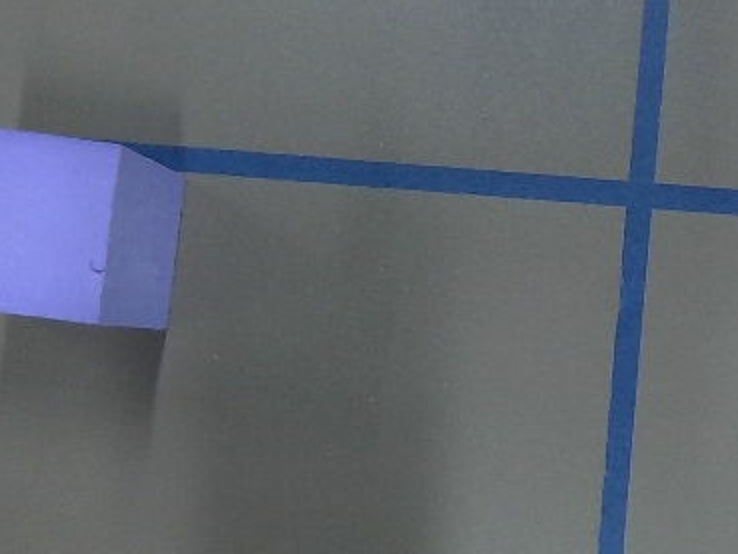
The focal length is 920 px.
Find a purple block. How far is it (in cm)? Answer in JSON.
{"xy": [57, 227], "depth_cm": 30.5}
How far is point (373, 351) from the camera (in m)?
0.364
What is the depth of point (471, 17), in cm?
36.7
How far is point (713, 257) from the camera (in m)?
0.365
